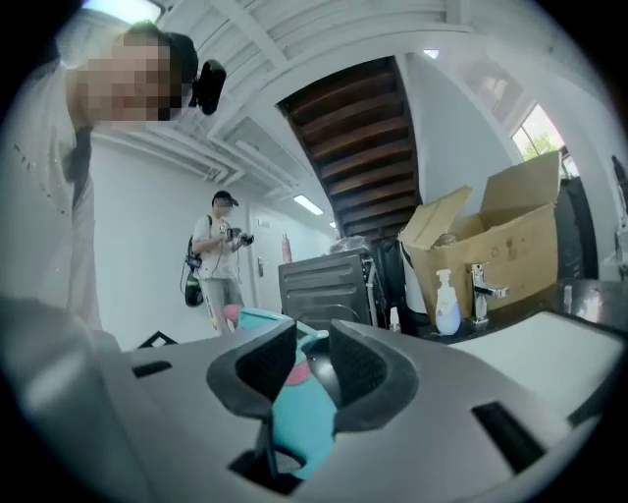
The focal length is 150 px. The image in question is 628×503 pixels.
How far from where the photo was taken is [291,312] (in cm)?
81.3

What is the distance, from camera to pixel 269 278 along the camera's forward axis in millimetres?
2408

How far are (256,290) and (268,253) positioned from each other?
25.82 inches

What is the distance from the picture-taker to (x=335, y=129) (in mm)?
1324

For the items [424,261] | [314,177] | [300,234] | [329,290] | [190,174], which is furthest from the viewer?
[300,234]

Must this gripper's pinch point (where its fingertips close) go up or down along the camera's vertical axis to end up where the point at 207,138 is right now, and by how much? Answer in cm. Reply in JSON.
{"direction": "up", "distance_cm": 121.4}

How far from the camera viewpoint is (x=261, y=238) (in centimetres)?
242.4

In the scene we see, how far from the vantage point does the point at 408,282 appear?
46.86 inches

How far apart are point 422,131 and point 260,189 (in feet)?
8.423

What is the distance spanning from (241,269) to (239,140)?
167.6 cm

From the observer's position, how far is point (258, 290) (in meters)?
2.186

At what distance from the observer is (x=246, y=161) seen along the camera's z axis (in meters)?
1.746

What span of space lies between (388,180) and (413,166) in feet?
1.197

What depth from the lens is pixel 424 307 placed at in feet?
3.238

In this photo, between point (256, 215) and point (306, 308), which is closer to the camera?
point (306, 308)

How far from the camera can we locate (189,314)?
1257 mm

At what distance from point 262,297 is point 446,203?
2.396m

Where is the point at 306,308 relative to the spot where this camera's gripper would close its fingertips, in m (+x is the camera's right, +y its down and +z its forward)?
(-0.032, 0.268, 0.665)

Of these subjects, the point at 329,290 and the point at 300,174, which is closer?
the point at 329,290

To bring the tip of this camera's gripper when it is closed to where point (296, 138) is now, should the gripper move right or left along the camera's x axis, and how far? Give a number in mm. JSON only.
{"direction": "left", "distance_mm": 179}

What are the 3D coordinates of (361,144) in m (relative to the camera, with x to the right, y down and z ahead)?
(0.542, -1.192, 1.427)

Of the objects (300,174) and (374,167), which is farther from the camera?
(300,174)

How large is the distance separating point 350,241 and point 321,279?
95.1cm

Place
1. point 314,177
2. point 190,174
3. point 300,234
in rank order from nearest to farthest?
point 190,174
point 314,177
point 300,234

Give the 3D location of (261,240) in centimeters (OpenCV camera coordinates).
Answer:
(-88.8, -16.8, 242.7)

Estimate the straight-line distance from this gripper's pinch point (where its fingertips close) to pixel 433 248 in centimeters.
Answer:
46.7

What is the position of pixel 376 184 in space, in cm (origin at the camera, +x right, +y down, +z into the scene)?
(83.6, -88.1, 179.6)
